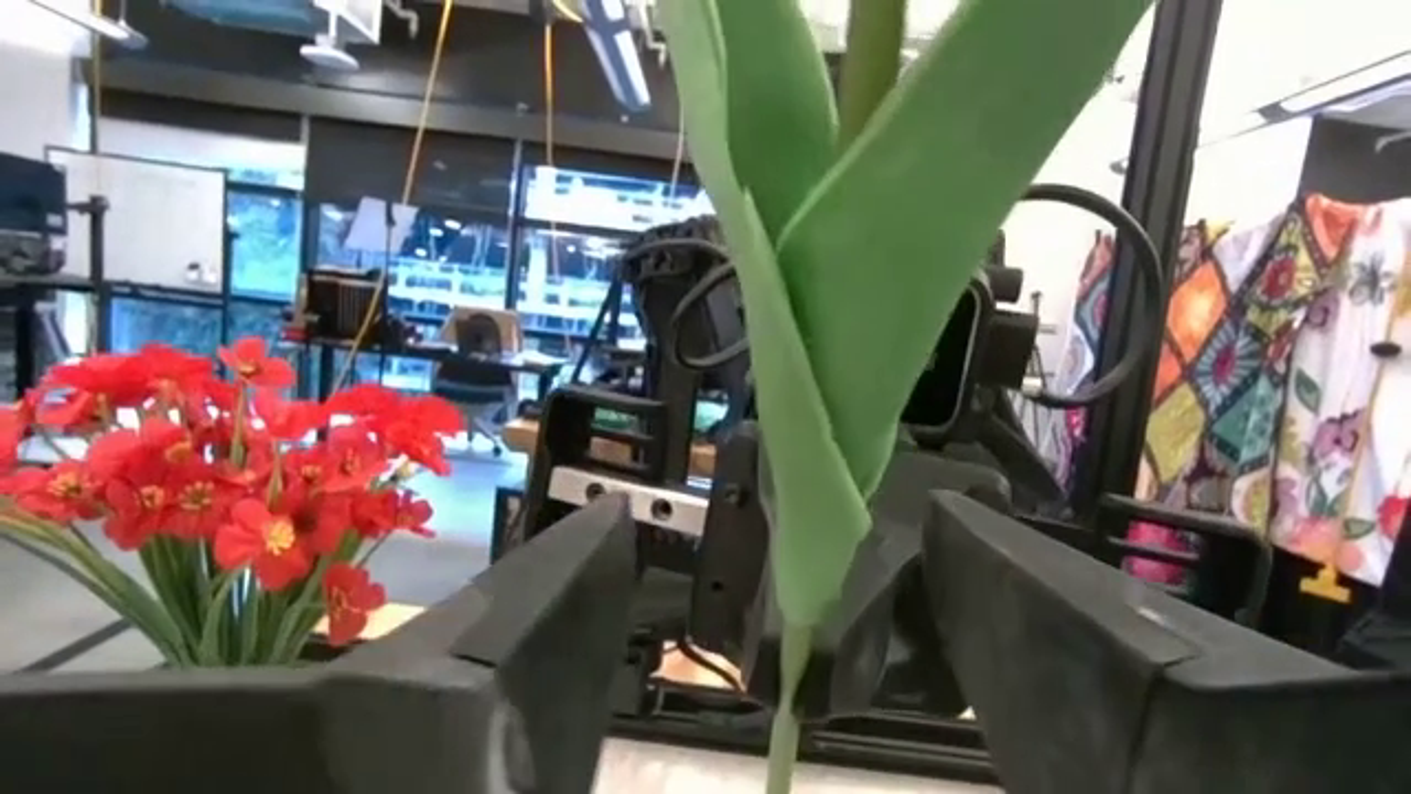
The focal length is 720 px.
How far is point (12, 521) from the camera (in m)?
0.267
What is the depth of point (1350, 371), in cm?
201.8
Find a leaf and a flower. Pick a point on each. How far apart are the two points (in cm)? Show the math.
Leaf: at (781, 117), depth ≈ 9.4 cm
Flower: at (356, 594), depth ≈ 30.2 cm
Difference across the image ≈ 20.0 cm
Depth difference = 30.2 - 9.4 = 20.8 cm
Distance = √(difference across the image² + depth difference²) = √(20.0² + 20.8²) = 28.9 cm
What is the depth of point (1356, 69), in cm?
286.2
